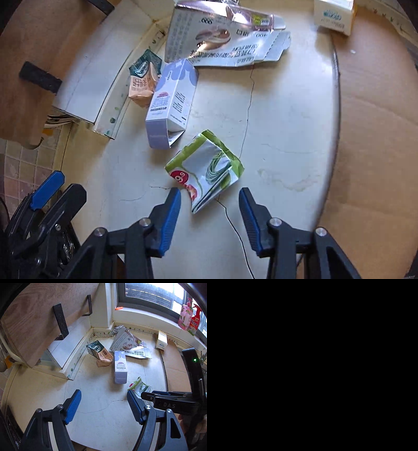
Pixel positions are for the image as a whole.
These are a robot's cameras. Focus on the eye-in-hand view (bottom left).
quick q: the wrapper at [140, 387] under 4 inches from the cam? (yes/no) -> No
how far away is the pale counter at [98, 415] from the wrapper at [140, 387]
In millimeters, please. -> The distance is about 144 millimeters.
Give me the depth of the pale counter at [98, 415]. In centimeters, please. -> Depth: 18.9 centimeters.
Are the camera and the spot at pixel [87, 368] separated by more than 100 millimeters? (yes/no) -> Yes
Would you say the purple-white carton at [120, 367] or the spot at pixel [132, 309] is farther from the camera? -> I'd go with the spot at pixel [132, 309].
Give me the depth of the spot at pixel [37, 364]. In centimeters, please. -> Roughly 25.2 centimeters from the viewpoint.
